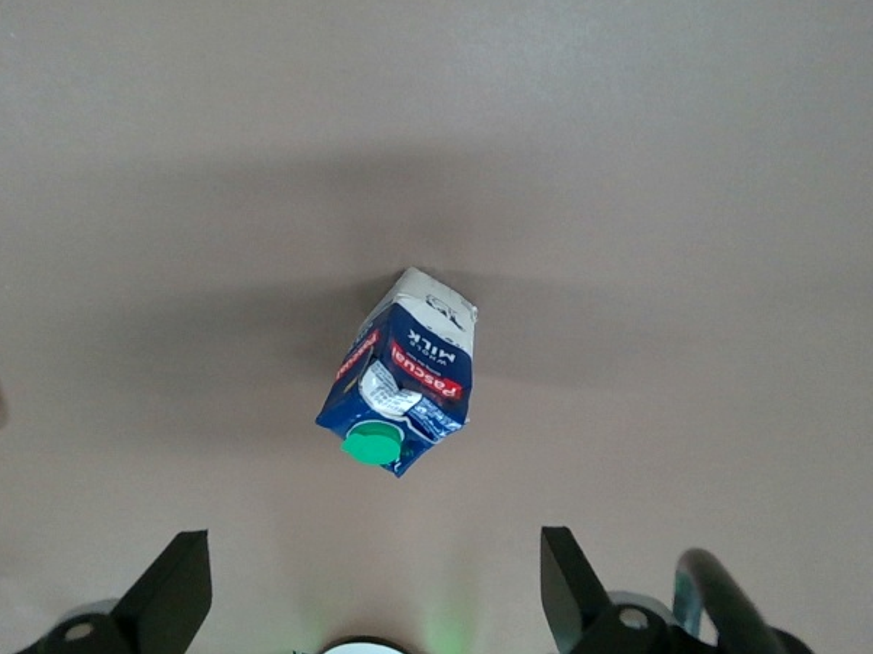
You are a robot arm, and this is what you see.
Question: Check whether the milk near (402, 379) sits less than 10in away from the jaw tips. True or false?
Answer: true

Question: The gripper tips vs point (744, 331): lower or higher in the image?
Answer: lower

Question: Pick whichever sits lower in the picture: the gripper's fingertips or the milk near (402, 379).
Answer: the gripper's fingertips

